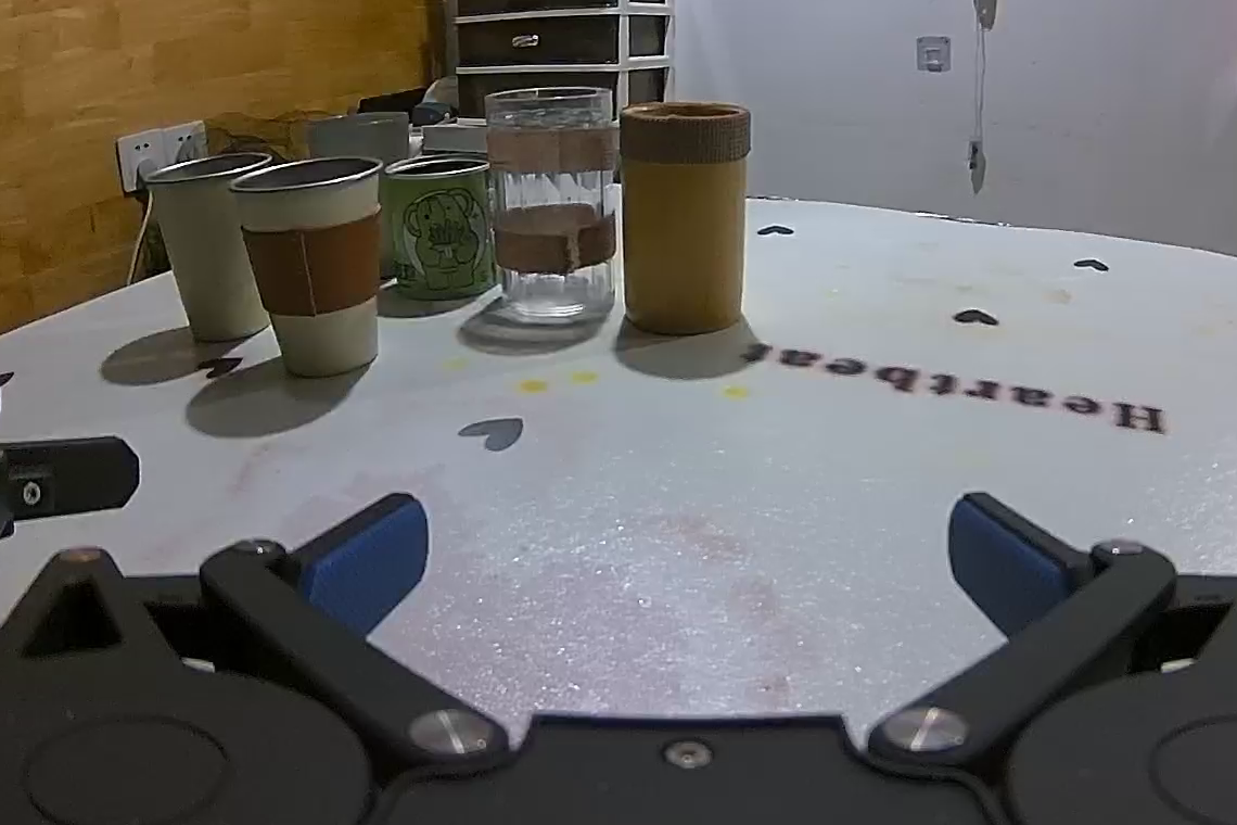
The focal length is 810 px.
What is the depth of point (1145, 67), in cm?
105.0
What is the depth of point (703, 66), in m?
1.373
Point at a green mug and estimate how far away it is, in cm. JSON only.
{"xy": [438, 195], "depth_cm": 47.7}
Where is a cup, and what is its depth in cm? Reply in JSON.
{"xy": [311, 219], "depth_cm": 35.2}
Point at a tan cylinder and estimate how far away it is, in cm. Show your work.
Position in the image: (686, 155)
Endpoints: (623, 219), (744, 219)
Size in pixels = 744 - 623 = 121 px
Real size ≈ 6.6 cm
Distance from the camera = focal length · real size / size in pixels = 810 · 6.6 / 121 = 44.2 cm
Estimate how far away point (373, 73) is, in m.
1.441
